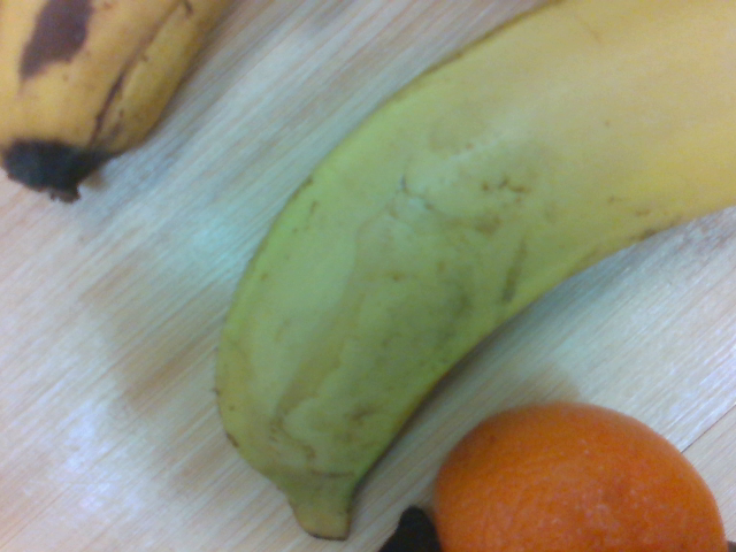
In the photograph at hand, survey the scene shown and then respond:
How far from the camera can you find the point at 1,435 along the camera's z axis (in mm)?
148
